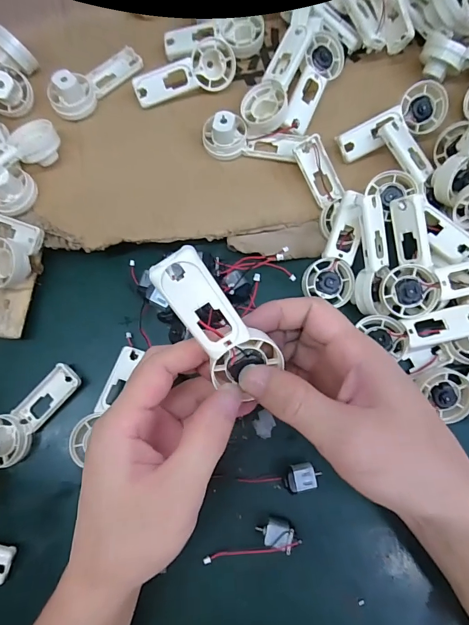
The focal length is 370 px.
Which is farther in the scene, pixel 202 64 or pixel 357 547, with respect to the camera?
pixel 202 64

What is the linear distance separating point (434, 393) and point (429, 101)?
24.1cm

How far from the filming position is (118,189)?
0.326m

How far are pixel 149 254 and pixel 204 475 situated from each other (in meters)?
0.199

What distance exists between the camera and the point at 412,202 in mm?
279

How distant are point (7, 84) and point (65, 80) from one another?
0.052 metres

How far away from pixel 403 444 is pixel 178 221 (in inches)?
9.33

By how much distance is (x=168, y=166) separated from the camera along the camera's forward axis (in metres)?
0.332

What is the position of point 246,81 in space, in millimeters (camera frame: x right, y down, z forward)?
(11, -225, 363)

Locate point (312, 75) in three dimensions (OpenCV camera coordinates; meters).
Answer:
(0.069, -0.209, 0.327)

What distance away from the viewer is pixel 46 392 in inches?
12.06

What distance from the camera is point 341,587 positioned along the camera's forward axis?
0.274 meters

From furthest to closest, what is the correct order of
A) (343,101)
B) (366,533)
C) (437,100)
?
(343,101)
(437,100)
(366,533)

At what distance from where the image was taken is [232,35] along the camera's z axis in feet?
1.148

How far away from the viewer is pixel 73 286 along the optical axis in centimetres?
32.3

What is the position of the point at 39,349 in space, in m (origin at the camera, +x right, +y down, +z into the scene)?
(-0.167, 0.032, 0.318)

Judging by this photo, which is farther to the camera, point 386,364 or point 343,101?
point 343,101

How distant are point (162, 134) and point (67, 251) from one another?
0.136m

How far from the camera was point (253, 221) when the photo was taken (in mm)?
322

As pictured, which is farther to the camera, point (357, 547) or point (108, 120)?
point (108, 120)

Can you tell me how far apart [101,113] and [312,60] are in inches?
7.74

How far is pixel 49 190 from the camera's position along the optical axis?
1.075 ft

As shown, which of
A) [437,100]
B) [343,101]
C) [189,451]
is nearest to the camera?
[189,451]
